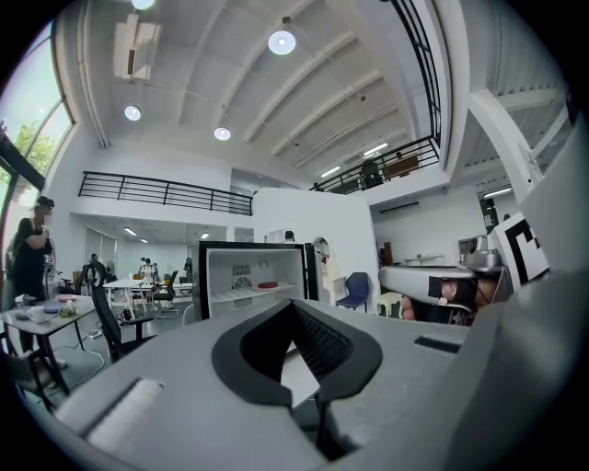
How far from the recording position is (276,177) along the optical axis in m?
5.868

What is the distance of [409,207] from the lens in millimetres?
3399

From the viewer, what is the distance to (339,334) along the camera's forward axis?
0.060m

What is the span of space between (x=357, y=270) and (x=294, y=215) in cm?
193.7

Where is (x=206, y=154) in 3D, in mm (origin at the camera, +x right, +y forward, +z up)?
(-3044, 4028, 2754)

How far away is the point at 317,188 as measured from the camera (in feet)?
16.528

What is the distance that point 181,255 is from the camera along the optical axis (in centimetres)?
383.5

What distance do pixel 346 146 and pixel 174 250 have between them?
26.295 feet

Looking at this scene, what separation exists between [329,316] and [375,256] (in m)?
2.378

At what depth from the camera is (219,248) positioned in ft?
1.251

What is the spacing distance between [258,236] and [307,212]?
2.154m

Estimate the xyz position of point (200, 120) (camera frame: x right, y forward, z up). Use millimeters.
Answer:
(-3168, 3404, 3830)

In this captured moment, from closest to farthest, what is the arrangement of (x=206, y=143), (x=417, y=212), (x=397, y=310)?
(x=397, y=310) → (x=417, y=212) → (x=206, y=143)

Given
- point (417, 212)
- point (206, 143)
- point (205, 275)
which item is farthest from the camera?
point (206, 143)

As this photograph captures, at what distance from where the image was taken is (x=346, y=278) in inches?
92.44

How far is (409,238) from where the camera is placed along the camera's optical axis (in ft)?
11.208

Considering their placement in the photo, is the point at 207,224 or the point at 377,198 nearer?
the point at 377,198

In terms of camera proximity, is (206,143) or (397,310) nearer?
(397,310)

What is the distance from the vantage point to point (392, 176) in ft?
10.781

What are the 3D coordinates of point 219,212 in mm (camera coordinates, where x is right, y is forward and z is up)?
(-2427, 4225, 670)

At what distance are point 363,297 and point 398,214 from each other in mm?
3059

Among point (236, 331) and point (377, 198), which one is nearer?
point (236, 331)

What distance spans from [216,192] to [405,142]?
783.1 cm
